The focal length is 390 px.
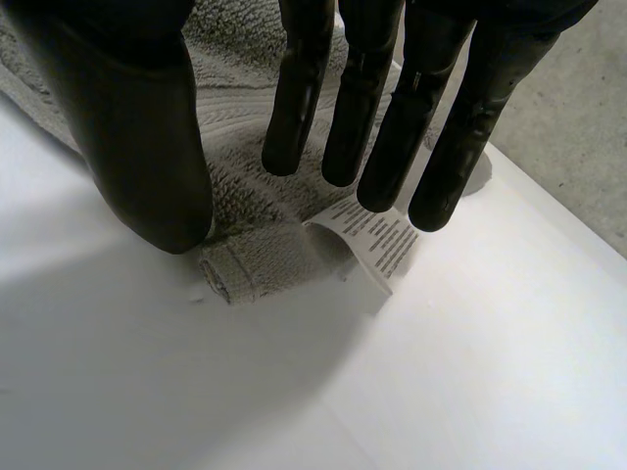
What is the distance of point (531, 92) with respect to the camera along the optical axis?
51.1 centimetres

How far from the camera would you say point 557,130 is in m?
0.506

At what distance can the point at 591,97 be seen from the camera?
47.9 centimetres

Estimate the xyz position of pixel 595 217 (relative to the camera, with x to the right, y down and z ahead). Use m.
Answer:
(0.380, -0.019, 0.510)

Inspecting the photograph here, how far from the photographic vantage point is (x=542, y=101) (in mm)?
507

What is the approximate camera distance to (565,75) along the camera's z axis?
48.6 centimetres

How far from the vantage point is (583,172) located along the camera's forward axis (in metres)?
0.504

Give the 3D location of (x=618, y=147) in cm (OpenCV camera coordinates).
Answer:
(38.6, -10.6, 47.7)

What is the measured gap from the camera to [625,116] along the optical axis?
0.466 meters

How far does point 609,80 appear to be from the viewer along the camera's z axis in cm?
46.5

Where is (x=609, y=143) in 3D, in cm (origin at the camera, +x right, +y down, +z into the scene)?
(37.7, -11.1, 48.1)

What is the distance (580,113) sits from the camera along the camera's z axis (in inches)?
19.23
